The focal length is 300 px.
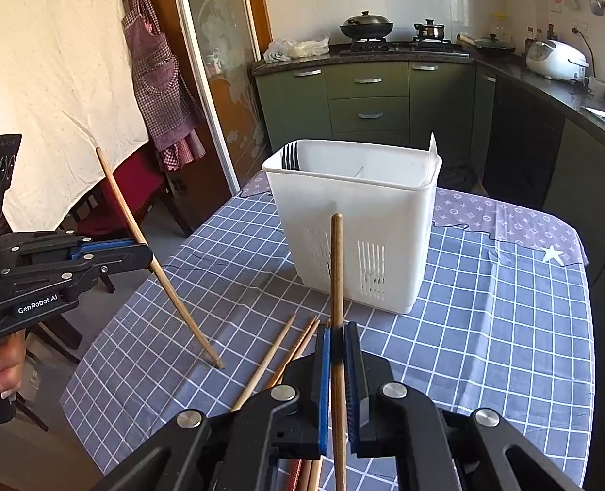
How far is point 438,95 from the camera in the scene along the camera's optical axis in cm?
143.8

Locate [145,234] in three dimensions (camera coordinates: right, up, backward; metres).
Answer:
(-1.118, 0.091, -1.915)

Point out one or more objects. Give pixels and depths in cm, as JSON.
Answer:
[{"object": "apron", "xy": [155, 64], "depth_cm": 97.1}]

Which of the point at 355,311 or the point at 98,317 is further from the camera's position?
the point at 98,317

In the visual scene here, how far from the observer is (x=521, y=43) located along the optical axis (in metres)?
1.146

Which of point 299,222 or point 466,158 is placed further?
point 466,158

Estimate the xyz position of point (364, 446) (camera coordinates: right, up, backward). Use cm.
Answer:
(1.4, -5.0, -6.1)

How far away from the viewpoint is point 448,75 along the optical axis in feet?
4.393

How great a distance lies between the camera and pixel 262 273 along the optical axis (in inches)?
15.12

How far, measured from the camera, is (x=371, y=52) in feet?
4.622

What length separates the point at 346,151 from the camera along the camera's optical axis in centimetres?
26.7

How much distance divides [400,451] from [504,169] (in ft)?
5.002

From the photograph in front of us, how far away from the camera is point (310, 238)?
11.19 inches

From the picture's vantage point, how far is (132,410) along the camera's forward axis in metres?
0.262

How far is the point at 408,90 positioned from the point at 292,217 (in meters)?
1.584

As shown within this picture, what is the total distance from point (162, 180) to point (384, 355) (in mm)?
1543

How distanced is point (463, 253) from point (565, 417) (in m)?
0.240
